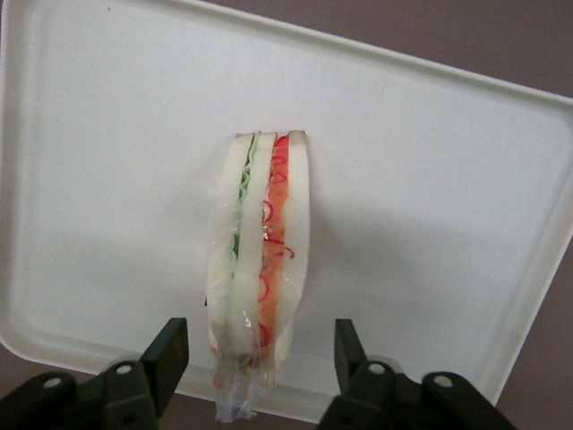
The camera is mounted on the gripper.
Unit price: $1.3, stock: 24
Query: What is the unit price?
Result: $1.3
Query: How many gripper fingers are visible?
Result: Two
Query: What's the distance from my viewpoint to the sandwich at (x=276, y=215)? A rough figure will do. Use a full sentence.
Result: The sandwich at (x=276, y=215) lies at roughly 18 cm from the camera.
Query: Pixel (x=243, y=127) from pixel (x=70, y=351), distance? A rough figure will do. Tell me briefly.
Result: Between pixel (x=243, y=127) and pixel (x=70, y=351), the distance is 22 cm.
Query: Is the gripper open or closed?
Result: Open
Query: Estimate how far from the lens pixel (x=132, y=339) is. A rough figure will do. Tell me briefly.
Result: The camera is separated from pixel (x=132, y=339) by 26 cm.
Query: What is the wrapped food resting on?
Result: A white tray
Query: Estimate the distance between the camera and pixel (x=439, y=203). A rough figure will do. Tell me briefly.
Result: The scene depth at pixel (x=439, y=203) is 23 cm.
